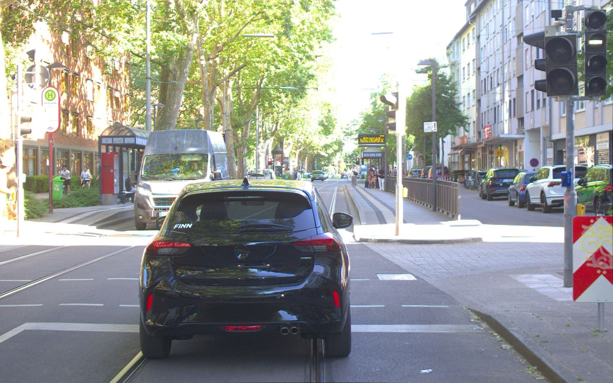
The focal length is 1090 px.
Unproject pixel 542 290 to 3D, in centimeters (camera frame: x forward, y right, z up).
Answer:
(1360, 296, -127)

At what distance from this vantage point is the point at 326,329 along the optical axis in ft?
26.6

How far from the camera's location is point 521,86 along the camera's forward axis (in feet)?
251

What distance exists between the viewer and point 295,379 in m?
8.08

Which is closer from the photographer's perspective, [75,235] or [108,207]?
[75,235]

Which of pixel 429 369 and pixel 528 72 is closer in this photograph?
pixel 429 369

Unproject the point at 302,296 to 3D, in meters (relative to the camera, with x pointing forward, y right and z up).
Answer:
(8.08, -0.02, -0.80)

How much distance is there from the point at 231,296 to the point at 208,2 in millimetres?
48522

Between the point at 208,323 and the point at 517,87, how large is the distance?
2891 inches

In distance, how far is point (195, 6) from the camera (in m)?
55.5

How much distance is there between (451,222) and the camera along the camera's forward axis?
89.0 feet

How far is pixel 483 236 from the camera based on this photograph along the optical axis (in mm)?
22309

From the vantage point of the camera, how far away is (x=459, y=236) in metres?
22.5

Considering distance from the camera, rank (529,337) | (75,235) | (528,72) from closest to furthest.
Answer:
(529,337) < (75,235) < (528,72)

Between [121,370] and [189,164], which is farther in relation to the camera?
[189,164]

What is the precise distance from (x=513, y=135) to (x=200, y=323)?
68307mm

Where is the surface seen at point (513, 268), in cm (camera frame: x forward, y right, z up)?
(1640, 313, -121)

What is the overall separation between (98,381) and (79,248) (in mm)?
13819

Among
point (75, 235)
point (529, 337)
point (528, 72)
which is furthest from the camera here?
point (528, 72)

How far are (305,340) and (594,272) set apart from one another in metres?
2.80

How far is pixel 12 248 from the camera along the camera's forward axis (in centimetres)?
2140

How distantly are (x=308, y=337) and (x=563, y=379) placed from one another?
193 cm

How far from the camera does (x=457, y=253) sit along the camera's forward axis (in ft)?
63.7
